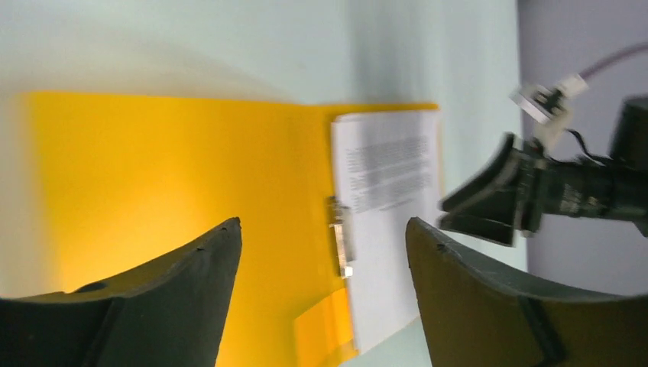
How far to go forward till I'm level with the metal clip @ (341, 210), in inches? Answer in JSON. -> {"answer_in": 5.7}
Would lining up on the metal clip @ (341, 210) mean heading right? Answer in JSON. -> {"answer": true}
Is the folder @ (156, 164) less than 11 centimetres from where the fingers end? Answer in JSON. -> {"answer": false}
